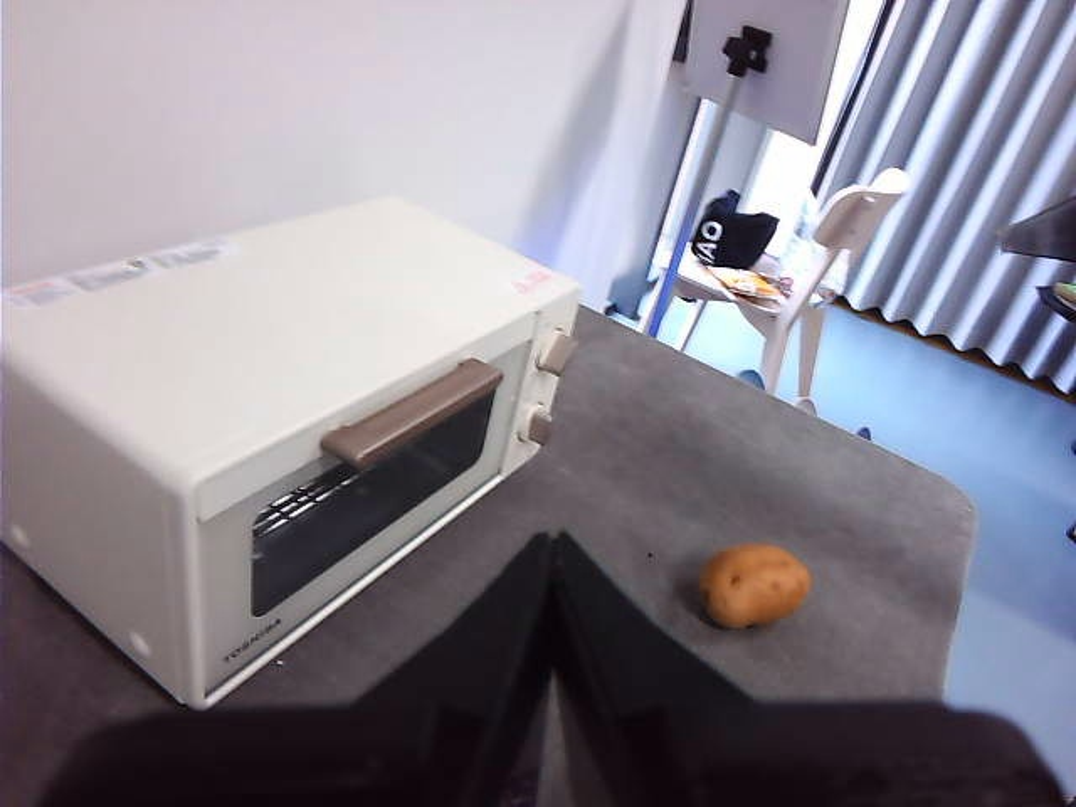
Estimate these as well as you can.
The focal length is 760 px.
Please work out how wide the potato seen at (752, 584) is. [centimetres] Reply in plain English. The width across the potato seen at (752, 584) works out to 8.7 cm.
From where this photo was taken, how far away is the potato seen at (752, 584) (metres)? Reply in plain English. From the lens, the potato seen at (752, 584) is about 0.594 m away.
